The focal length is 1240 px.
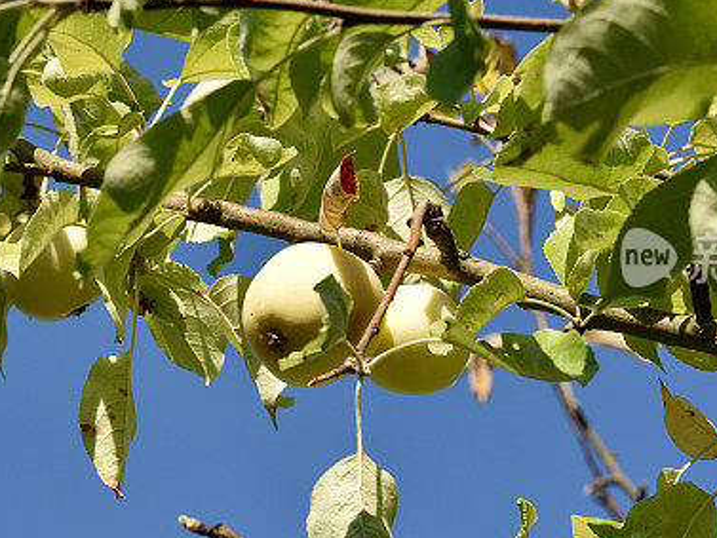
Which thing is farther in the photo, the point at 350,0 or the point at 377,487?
the point at 377,487

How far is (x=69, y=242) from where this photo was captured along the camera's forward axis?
1945mm

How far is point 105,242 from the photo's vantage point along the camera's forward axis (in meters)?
1.11

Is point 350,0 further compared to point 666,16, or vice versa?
point 350,0

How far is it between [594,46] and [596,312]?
57 cm

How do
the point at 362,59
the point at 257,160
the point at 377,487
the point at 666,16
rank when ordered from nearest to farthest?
1. the point at 666,16
2. the point at 362,59
3. the point at 377,487
4. the point at 257,160

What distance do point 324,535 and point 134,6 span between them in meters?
0.68

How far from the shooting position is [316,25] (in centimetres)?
131

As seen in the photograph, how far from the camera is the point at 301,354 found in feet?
4.20

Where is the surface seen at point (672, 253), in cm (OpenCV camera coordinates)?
(33, -2, 132)

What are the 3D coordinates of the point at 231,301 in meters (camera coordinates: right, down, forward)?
(-0.21, 0.05, 2.02)

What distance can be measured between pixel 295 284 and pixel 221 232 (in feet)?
1.57

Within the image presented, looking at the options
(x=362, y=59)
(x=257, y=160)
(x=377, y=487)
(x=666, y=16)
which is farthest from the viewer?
(x=257, y=160)

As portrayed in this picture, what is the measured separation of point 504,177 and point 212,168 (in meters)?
0.50

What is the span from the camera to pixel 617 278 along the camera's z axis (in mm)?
1385

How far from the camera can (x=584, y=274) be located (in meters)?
1.66

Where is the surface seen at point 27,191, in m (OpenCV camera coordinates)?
(-0.52, -0.12, 1.93)

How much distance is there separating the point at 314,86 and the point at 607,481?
279 centimetres

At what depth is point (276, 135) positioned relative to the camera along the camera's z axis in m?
1.96

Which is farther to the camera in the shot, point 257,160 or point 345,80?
point 257,160

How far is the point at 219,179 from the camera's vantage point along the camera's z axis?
6.57 ft

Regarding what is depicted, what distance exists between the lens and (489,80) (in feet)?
9.54

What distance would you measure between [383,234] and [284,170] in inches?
7.4
